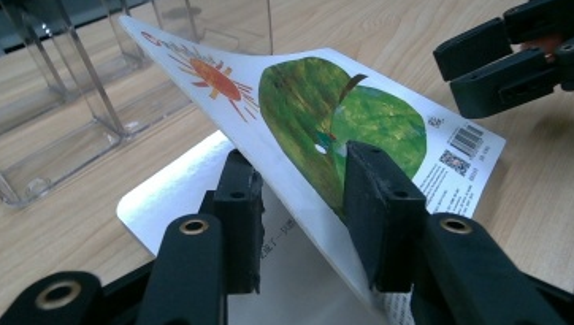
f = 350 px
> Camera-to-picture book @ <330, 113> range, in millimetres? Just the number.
174
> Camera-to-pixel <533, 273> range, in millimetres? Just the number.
164
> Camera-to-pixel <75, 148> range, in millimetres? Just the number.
247
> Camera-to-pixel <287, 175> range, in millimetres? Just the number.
105
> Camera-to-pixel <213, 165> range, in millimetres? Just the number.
205
